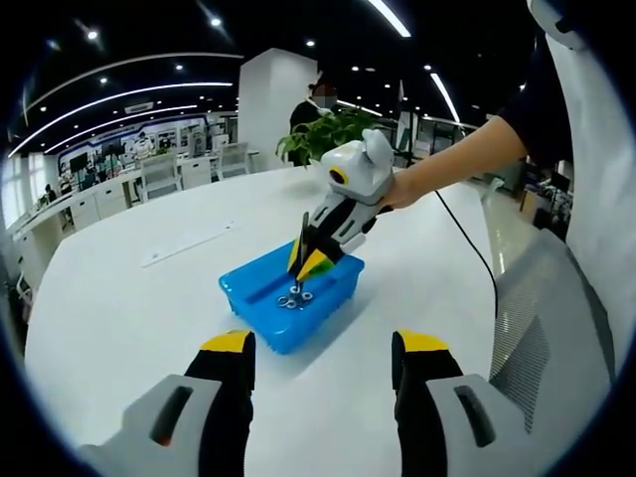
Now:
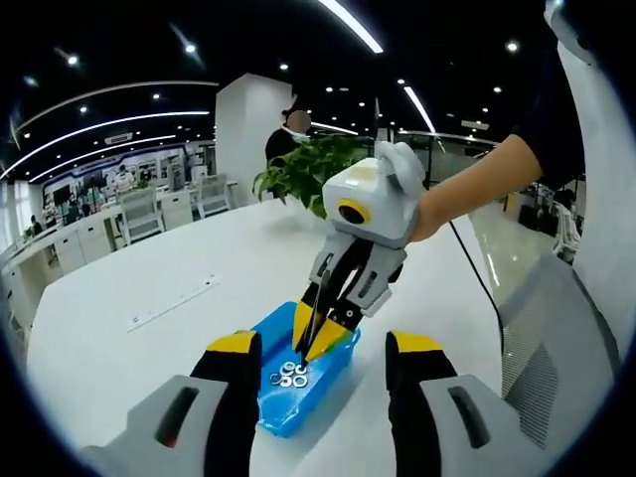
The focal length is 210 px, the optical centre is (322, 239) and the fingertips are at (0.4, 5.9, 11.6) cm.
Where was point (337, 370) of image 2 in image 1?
[340, 301]
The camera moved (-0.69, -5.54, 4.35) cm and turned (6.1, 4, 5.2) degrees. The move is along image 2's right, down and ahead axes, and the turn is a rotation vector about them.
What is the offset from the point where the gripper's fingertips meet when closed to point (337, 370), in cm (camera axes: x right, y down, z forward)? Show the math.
In image 1: (340, 301)
Lens distortion: too large to triangulate
Estimated depth ≈ 22.0 cm
Right of the camera ≈ 1.8 cm
Down from the camera ≈ 16.0 cm
Offset = (right, down, depth) - fingertips = (1.8, 16.0, 22.0) - (0.4, 5.9, 11.6) = (1.4, 10.1, 10.4) cm
If I closed now, would that point be between the fingertips? no
